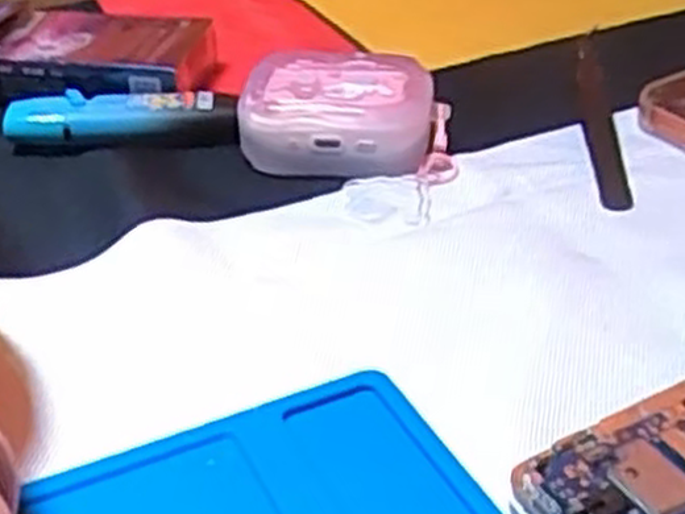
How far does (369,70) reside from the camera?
1.183 feet

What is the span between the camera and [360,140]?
34.6 centimetres

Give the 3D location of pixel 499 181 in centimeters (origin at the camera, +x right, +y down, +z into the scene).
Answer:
(5.2, -2.5, 34.7)

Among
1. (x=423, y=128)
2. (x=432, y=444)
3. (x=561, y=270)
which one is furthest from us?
(x=423, y=128)

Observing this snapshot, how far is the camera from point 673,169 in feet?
1.160

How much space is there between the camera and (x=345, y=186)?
0.352m

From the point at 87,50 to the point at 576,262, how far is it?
21.7 centimetres

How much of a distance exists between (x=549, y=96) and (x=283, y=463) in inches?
8.14

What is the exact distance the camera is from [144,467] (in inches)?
9.44

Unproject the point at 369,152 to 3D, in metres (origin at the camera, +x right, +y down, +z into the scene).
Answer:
(0.009, -0.035, 0.348)

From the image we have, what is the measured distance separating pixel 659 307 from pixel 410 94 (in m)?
0.112

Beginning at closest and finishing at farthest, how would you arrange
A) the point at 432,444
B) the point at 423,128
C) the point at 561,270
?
the point at 432,444 < the point at 561,270 < the point at 423,128

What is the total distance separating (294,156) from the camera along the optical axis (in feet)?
1.164

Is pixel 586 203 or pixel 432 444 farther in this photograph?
pixel 586 203

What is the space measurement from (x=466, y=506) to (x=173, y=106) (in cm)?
20.9

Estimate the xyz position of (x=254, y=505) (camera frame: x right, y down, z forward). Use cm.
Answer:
(-1.9, 5.5, 23.0)

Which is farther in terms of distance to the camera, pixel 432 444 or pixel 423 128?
pixel 423 128

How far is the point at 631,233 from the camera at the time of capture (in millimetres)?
322

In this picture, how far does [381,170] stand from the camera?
351mm

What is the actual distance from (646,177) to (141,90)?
0.186 metres

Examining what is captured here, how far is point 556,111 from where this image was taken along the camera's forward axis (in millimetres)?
387
